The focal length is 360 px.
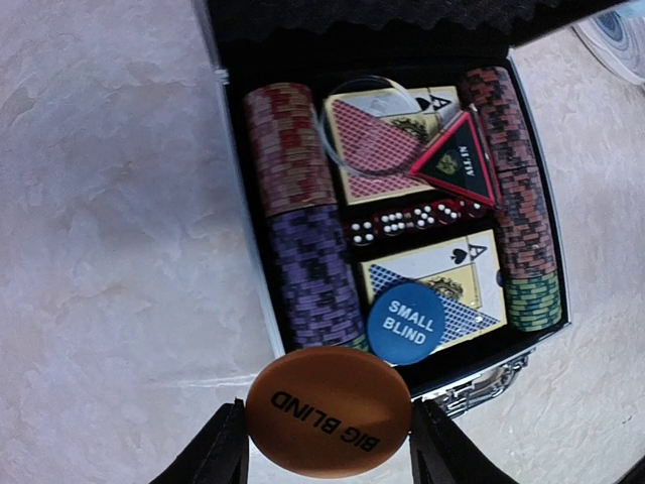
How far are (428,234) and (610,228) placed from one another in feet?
0.703

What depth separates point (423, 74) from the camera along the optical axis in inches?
7.80

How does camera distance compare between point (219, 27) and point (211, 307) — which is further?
point (211, 307)

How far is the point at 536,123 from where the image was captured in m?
0.249

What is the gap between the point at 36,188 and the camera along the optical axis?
0.188 metres

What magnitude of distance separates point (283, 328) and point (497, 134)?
0.171m

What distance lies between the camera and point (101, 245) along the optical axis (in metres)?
0.196

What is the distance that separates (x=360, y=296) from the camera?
0.196m

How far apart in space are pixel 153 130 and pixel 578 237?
340mm

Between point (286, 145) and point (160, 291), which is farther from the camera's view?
point (160, 291)

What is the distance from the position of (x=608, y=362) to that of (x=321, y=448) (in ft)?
1.097

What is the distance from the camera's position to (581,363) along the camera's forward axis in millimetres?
252

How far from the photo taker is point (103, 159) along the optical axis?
0.646 feet

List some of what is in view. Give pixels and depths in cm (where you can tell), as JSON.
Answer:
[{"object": "clear disc", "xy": [368, 96]}, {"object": "blue deck", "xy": [448, 292], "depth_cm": 20.3}, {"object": "black triangle", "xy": [459, 166], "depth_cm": 20.2}, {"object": "red deck", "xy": [378, 151], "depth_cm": 19.5}]

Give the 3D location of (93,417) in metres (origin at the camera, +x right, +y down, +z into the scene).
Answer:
(-0.159, 0.121, 0.189)

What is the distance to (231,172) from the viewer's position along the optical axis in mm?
211

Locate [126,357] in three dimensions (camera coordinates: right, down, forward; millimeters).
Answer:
(-126, 73, 196)

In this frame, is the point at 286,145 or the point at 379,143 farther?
the point at 379,143
